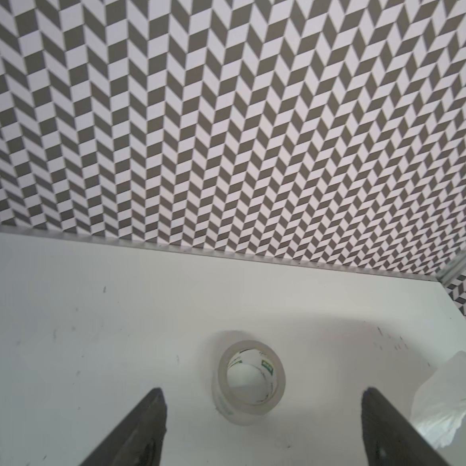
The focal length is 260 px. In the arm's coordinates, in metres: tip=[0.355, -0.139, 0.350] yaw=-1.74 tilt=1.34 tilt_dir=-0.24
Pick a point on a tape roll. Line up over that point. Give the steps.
Tape roll: pixel (248, 376)
Going straight down, the gripper lands: below the picture
Offset right in the picture ~ 0.094 m
Offset up in the picture ~ 0.163 m
Picture right, in the arm's axes = (cos(yaw), sin(yaw)) = (cos(-1.74), sin(-1.74)) = (-0.168, -0.986)
Picture up, in the arm's axes = (-sin(yaw), cos(yaw)) = (0.986, -0.168)
Move = offset right * picture right + offset up * picture up = 0.094 * (-0.168, -0.986) + 0.163 * (0.986, -0.168) = (0.145, -0.120) m
Target = tip + move = (0.355, -0.139) + (0.145, -0.120) = (0.500, -0.259) m
Length of the move = sqrt(0.145**2 + (-0.120)**2) = 0.188 m
Already lined up (within 0.02 m)? 0.188 >= 0.02, so no
